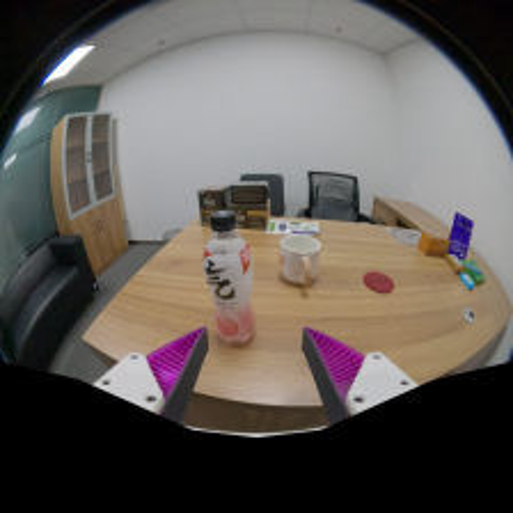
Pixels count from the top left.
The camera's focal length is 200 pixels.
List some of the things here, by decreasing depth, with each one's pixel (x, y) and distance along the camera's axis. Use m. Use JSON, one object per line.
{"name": "black office chair", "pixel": [275, 182], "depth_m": 1.576}
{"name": "black office chair", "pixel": [333, 195], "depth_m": 1.333}
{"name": "dark brown box", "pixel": [248, 216], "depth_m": 0.714}
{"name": "dark brown box", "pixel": [211, 198], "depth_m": 0.707}
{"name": "dark brown box", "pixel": [241, 191], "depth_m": 0.674}
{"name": "red round coaster", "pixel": [379, 282], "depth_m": 0.435}
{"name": "white mug", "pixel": [298, 259], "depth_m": 0.404}
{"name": "pink plastic bottle", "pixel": [227, 257], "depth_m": 0.231}

